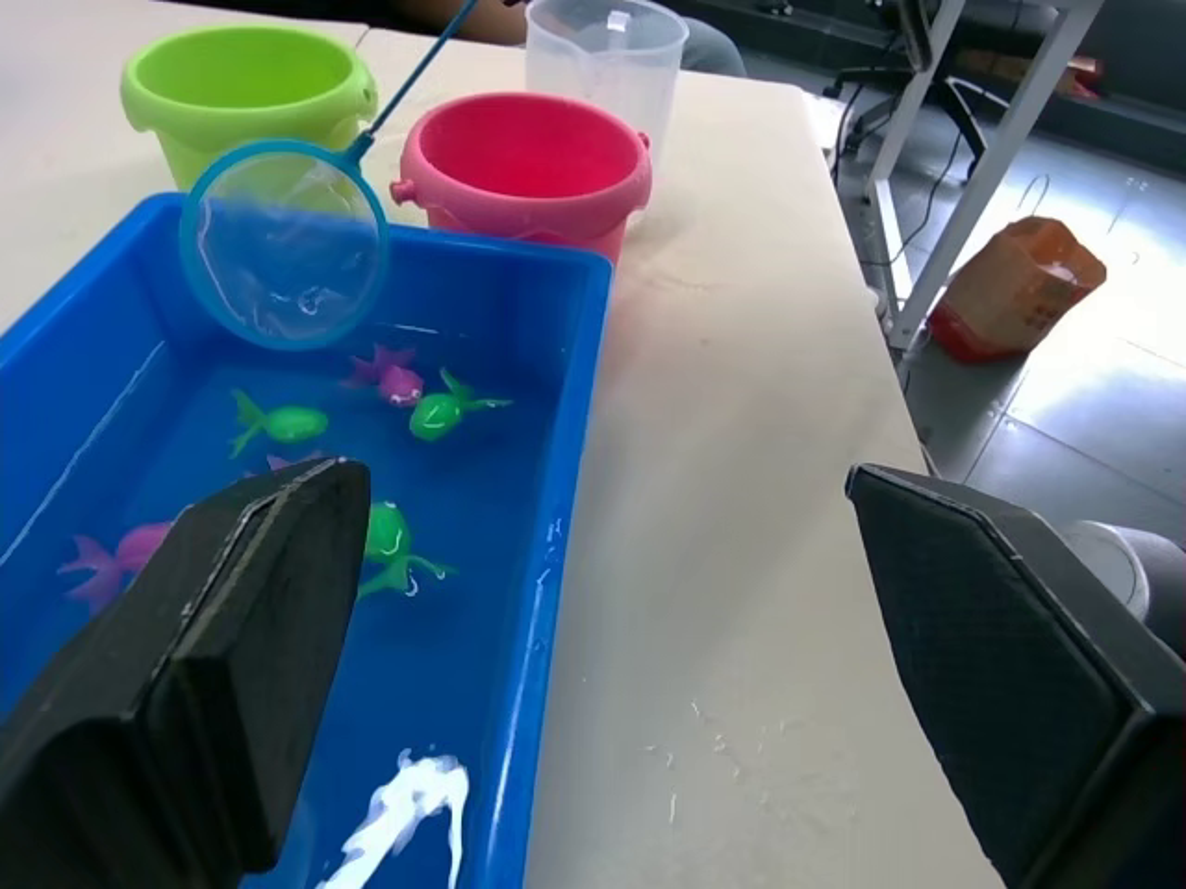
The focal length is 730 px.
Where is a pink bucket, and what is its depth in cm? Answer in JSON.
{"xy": [508, 165], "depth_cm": 36.7}
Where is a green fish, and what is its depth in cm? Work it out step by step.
Location: (290, 425)
Edges: (239, 424), (327, 424)
Apparent size = 327 − 239 = 88 px
Physical size ≈ 3.4 cm
Distance = focal length × physical size / apparent size = 730 × 3.4 / 88 = 28.2 cm
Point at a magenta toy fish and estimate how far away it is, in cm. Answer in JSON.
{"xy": [401, 388], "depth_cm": 28.9}
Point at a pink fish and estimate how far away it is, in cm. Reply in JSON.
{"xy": [130, 547], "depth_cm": 23.9}
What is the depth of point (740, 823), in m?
0.202
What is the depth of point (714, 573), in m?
0.265
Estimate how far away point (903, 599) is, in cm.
8.8
